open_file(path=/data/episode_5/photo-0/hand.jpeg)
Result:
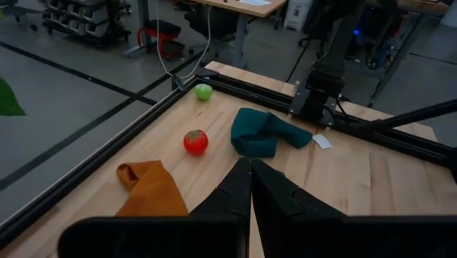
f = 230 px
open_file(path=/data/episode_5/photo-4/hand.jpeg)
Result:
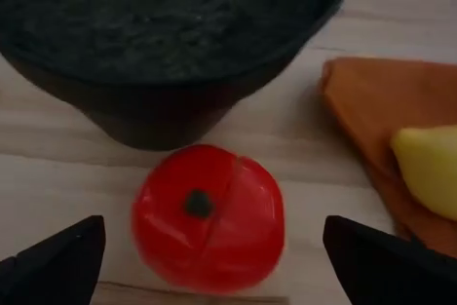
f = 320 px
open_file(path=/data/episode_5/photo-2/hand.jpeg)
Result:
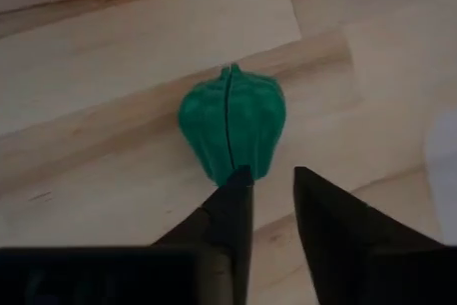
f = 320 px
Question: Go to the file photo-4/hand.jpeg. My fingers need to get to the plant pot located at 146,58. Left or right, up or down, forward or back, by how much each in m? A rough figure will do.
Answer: left: 0.02 / up: 0.06 / back: 0.00

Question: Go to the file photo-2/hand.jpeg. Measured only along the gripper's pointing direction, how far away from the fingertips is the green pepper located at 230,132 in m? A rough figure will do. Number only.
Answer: 0.03

